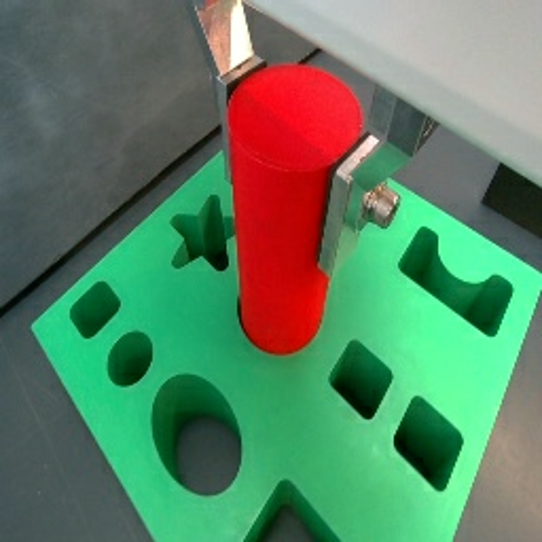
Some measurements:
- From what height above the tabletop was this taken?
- 219 millimetres
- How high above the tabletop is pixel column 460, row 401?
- 49 millimetres
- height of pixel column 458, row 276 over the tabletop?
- 49 millimetres
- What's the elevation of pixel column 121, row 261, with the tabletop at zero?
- 50 millimetres
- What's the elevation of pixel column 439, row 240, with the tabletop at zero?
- 49 millimetres
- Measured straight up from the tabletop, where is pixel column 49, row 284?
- 0 millimetres
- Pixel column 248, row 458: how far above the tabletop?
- 49 millimetres
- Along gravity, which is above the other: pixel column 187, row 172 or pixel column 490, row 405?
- Pixel column 490, row 405
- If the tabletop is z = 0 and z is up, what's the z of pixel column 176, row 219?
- 48 millimetres
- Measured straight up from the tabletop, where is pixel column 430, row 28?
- 189 millimetres
